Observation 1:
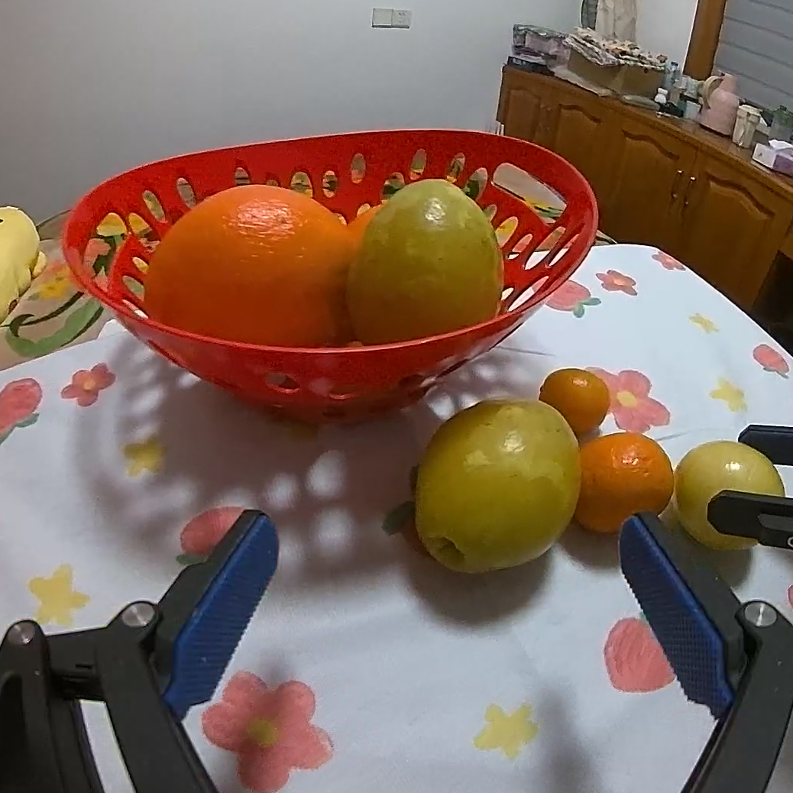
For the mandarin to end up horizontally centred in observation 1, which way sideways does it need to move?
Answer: right
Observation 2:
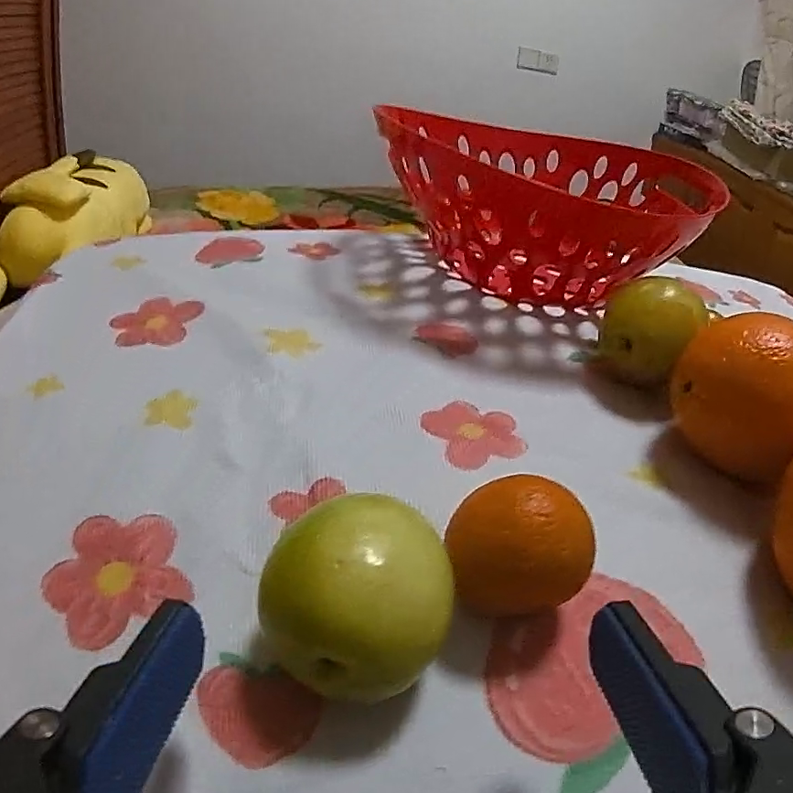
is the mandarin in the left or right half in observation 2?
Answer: right
